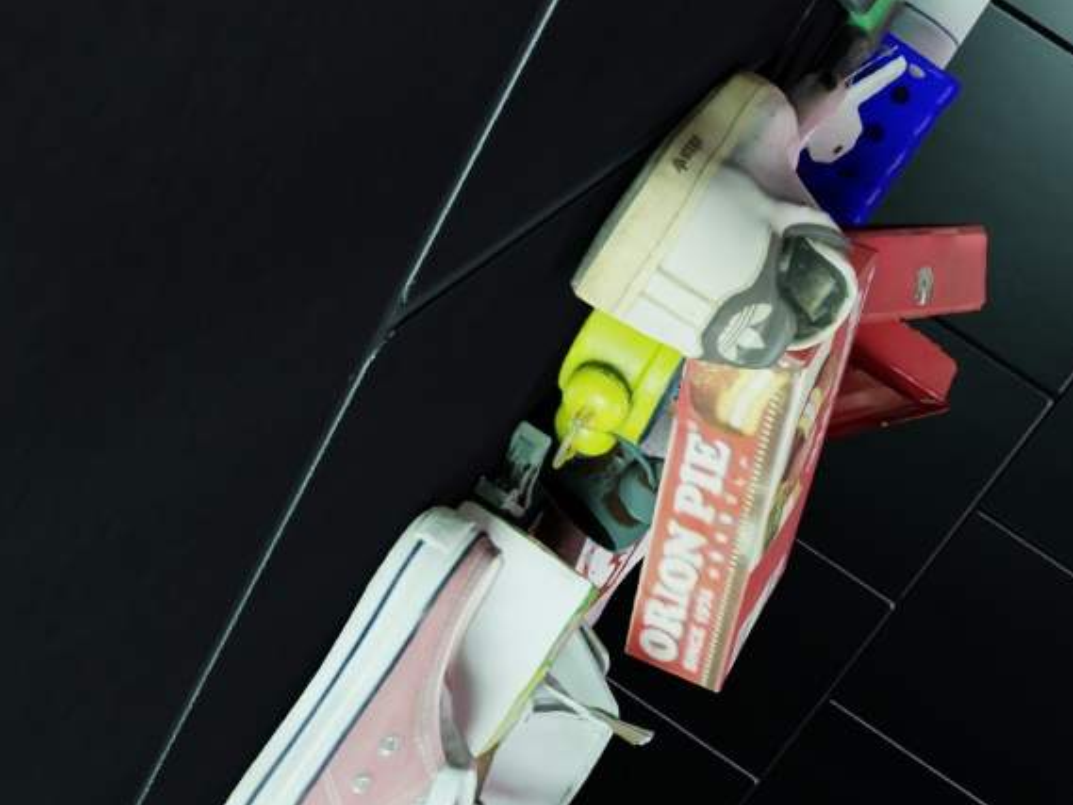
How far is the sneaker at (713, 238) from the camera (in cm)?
75.2
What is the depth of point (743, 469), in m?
0.870
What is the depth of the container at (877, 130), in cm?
115.3
